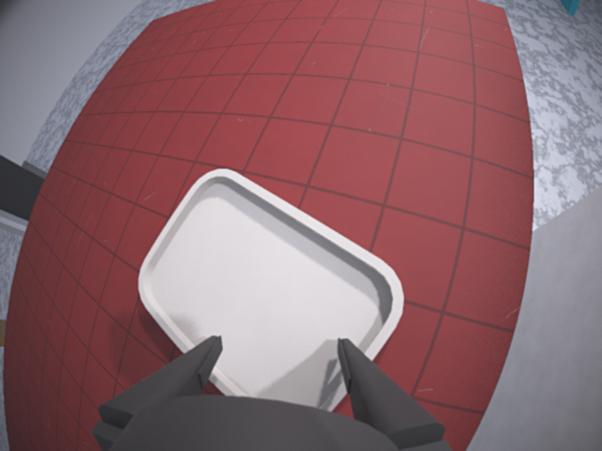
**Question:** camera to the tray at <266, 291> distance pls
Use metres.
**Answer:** Roughly 0.149 m

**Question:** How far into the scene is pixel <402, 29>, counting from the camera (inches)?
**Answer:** Roughly 7.6 in

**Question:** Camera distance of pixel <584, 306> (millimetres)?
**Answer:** Roughly 304 mm

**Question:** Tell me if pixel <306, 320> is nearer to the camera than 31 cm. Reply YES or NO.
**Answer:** YES

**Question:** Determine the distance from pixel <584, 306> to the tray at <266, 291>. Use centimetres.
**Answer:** Roughly 60.7 cm

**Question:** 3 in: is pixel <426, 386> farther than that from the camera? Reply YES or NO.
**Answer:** YES

